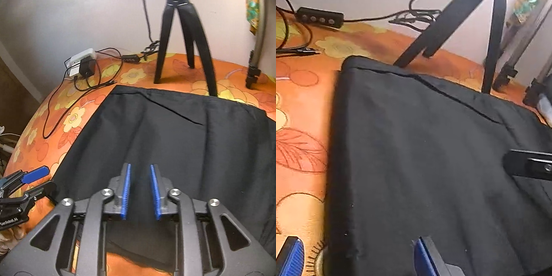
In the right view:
Input: Give me the range from the camera to the folded black pants located at (434, 180). I need it in millimetres. Number only.
Output: 179
Input: For this image, determine the depth of the spot at (292, 212). I need it in millimetres. Number only.
Output: 142
Input: Of the two, the spot at (340, 87) and the spot at (509, 225), which one is farther back?
Output: spot at (340, 87)
Input: Compute the depth difference, the spot at (402, 83) minus the spot at (418, 210). I need it in millimetres. Number only.
Output: 99
Input: Determine the distance from the spot at (418, 210) to the folded black pants located at (434, 180). I need it in millimetres. Number only.
Output: 30
Input: Depth check: is the spot at (301, 212) in front of the spot at (315, 117) from the camera's point of view? Yes or no?
Output: yes
Input: Please compute the straight-line distance between the spot at (301, 212) and the spot at (292, 212). I need it in millimetres. Number only.
Output: 5
